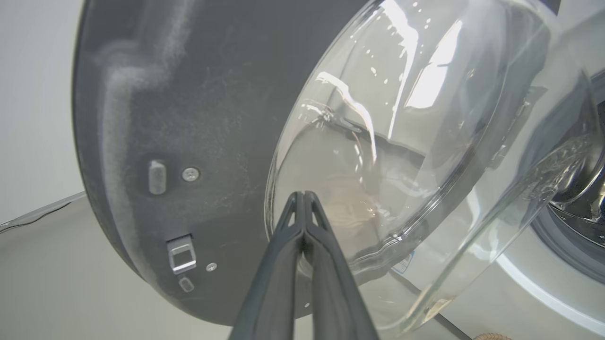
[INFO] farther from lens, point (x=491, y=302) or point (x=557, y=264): Point (x=491, y=302)
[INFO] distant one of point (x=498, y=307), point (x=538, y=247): Point (x=498, y=307)
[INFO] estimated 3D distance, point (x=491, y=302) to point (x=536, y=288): 85 mm
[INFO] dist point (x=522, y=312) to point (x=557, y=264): 116 mm
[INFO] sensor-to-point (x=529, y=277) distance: 392 mm
